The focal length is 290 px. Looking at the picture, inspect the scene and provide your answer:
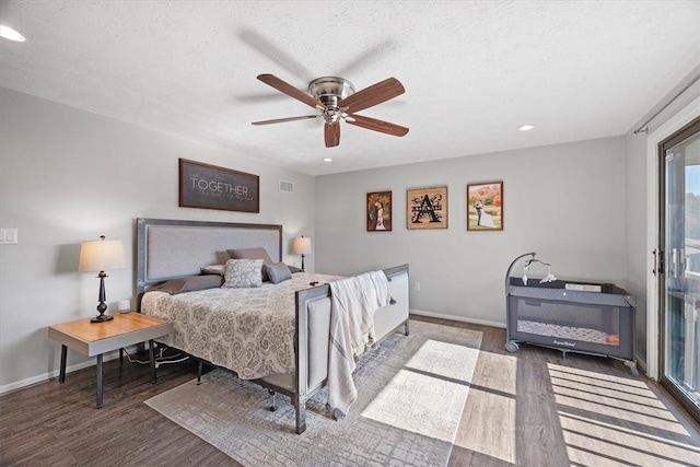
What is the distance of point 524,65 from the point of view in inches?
76.0

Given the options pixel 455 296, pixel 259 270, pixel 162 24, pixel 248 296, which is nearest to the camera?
pixel 162 24

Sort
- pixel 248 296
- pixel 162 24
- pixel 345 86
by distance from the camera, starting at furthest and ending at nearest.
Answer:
pixel 248 296, pixel 345 86, pixel 162 24

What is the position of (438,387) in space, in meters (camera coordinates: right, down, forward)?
(0.72, 1.27, 2.38)

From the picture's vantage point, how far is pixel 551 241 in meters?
3.63

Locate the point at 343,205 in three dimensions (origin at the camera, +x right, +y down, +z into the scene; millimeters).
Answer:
(-109, -514, 5219)

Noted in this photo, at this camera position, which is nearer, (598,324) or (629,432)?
(629,432)

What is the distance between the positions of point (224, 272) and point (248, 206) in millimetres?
1202

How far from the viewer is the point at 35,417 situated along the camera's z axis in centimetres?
198

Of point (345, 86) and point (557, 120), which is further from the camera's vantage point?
point (557, 120)

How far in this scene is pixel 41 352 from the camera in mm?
2451

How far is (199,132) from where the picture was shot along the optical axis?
3.24 metres

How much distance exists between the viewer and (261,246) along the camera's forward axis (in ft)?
14.2

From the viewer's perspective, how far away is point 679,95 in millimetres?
2141

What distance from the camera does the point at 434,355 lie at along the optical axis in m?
2.97

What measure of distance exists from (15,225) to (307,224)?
3606 mm

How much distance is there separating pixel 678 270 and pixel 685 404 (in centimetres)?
96

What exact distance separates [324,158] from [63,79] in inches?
108

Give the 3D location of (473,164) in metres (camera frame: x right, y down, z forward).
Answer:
(1.74, -0.98, 4.09)

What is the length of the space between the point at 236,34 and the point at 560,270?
13.5ft

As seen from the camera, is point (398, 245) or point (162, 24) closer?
point (162, 24)

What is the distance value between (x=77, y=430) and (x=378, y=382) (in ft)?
6.86

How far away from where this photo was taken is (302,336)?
186 centimetres
